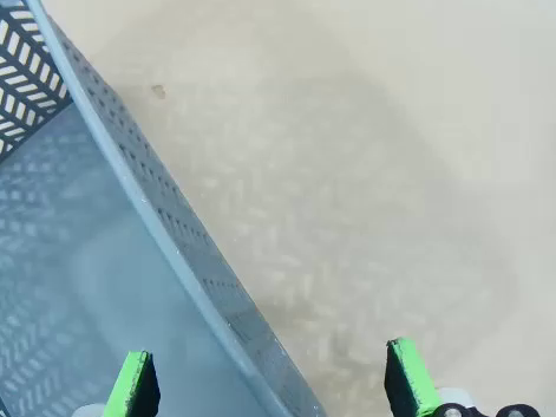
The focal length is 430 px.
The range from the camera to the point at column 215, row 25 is 28.3 cm.
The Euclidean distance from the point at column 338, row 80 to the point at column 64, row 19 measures 23.0 cm.
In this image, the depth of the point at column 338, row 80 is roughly 26.6 cm.
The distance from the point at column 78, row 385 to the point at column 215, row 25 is 26.5 cm.
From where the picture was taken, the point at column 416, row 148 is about 25.4 cm away.
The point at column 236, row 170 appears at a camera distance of 26.3 cm.
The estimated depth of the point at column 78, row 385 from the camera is 24.6 cm.
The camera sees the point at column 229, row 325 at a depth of 12.5 cm.
